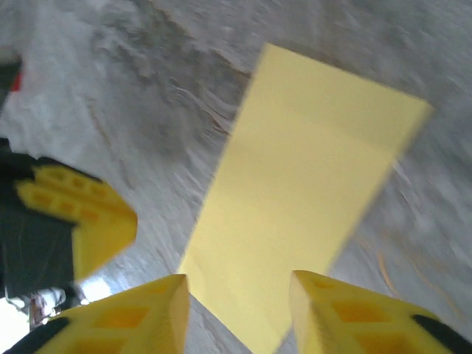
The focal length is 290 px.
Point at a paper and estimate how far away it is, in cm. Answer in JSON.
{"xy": [320, 134], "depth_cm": 16.9}
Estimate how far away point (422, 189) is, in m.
0.14
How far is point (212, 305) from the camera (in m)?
0.23
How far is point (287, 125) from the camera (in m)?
0.18
